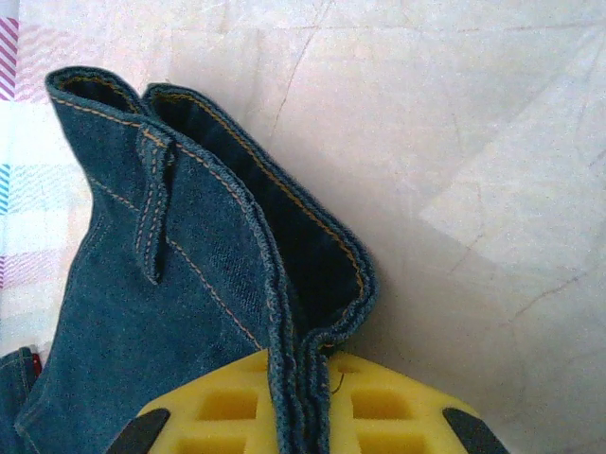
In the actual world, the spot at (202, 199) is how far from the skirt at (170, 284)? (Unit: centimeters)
4.5 centimeters

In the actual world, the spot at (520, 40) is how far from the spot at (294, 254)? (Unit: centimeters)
7.3 centimeters

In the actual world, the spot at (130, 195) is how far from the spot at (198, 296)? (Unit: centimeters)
4.6 centimeters

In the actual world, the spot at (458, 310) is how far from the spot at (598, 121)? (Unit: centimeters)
4.6 centimeters

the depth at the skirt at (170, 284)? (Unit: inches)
5.6 inches

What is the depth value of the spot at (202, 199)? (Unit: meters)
0.115 meters

